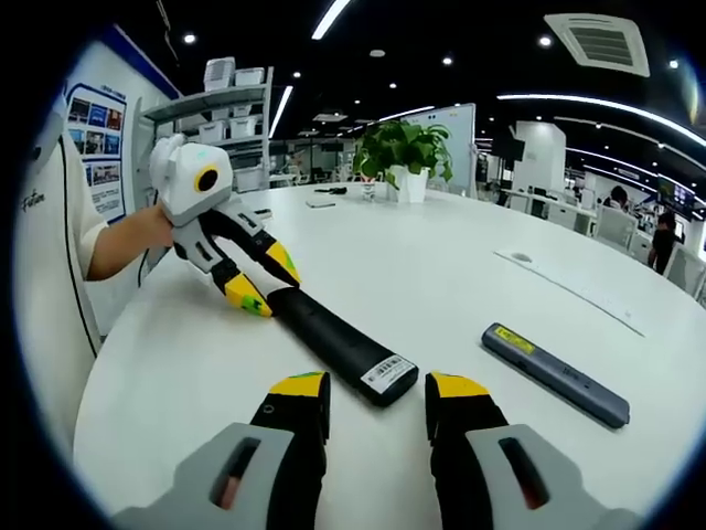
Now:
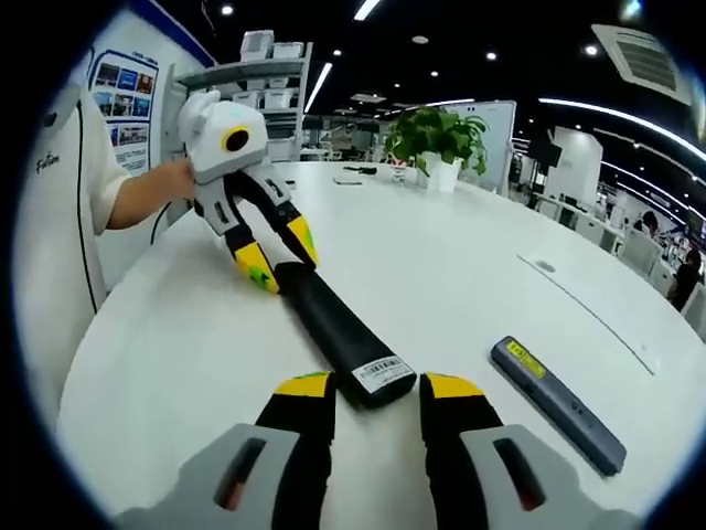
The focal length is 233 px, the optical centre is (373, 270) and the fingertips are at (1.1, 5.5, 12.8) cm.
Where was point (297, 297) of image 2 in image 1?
[292, 317]
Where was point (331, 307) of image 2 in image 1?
[329, 320]
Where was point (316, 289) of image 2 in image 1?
[310, 307]
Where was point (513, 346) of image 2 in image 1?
[500, 330]
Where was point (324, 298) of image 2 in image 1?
[321, 313]
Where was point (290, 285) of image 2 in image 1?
[283, 307]
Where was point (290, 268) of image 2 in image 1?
[282, 293]
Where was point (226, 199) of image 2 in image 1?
[205, 237]
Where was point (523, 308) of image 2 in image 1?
[504, 297]
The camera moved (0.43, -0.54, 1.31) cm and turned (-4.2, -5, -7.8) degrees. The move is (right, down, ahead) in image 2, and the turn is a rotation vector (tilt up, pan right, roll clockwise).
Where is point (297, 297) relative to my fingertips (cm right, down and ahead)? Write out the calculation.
In image 1: (292, 317)
Lens distortion: too large to triangulate
Depth by eye ≈ 17.6 cm
Right of the camera ≈ -6.0 cm
Down from the camera ≈ 2.1 cm
From the fingertips = (right, down, depth) − fingertips = (-6.0, 2.1, 17.6) − (1.1, 5.5, 12.8) = (-7.1, -3.4, 4.8) cm
Would closing now pinch that exact spot? no
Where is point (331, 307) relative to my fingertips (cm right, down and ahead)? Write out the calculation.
In image 1: (329, 320)
Lens distortion: too large to triangulate
Depth by eye ≈ 16.2 cm
Right of the camera = (x − centre x) × depth ÷ focal length = (331 − 373) × 16.2 ÷ 233 = -2.9 cm
Down from the camera = (y − centre y) × depth ÷ focal length = (307 − 270) × 16.2 ÷ 233 = 2.6 cm
From the fingertips = (right, down, depth) − fingertips = (-2.9, 2.6, 16.2) − (1.1, 5.5, 12.8) = (-4.0, -2.9, 3.4) cm
Would closing now pinch that exact spot? no
